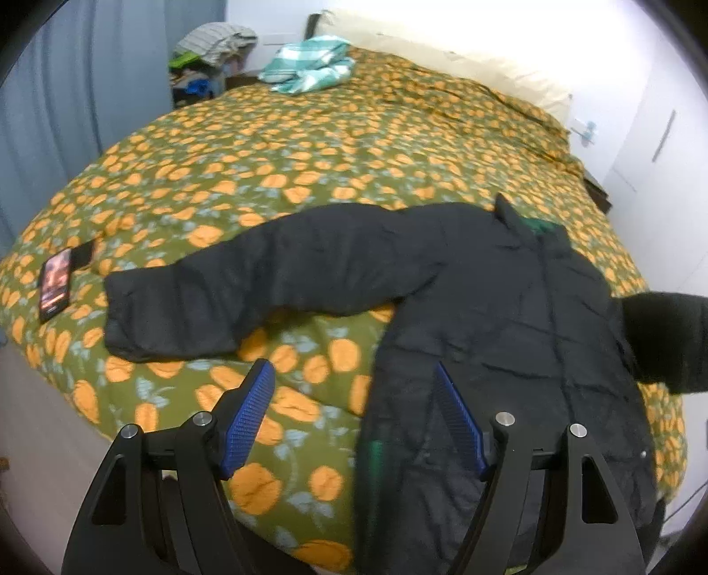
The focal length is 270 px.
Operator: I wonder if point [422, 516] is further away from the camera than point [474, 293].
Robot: No
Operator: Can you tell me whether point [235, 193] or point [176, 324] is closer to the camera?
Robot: point [176, 324]
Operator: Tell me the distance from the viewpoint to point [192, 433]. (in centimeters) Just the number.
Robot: 6.3
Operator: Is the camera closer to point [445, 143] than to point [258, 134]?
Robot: No
